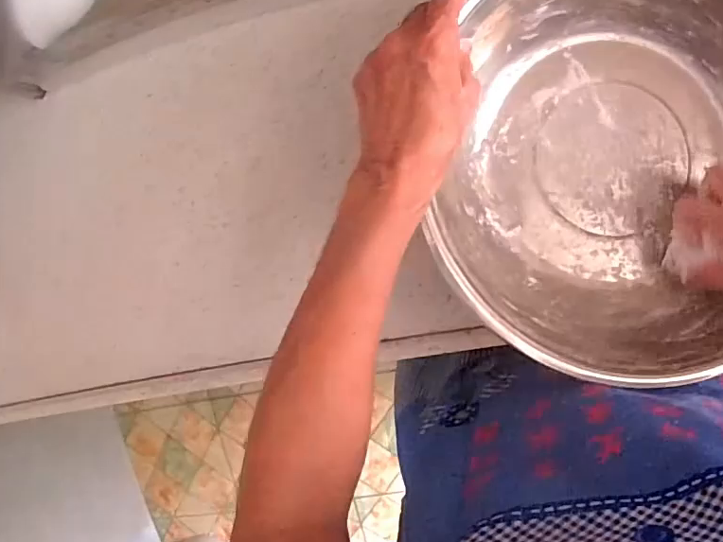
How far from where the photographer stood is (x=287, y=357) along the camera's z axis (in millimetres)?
306

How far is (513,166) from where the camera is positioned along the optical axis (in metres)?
0.437

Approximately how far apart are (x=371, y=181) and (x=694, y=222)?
0.778 ft

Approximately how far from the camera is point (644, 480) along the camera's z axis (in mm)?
232

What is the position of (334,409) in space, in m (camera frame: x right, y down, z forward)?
(-0.015, 0.070, 0.296)

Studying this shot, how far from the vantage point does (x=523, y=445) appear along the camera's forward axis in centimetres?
31.5

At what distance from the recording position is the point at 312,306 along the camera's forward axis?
0.306 meters

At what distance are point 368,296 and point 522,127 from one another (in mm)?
213

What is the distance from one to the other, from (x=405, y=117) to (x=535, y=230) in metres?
0.185

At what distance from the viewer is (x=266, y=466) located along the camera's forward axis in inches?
11.35

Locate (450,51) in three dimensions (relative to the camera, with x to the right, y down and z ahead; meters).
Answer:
(0.040, -0.118, 0.296)

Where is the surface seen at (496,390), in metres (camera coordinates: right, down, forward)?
(0.094, 0.084, 0.396)

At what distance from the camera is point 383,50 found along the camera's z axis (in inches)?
12.10

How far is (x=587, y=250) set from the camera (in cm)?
43.5

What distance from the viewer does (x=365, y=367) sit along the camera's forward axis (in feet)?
1.001
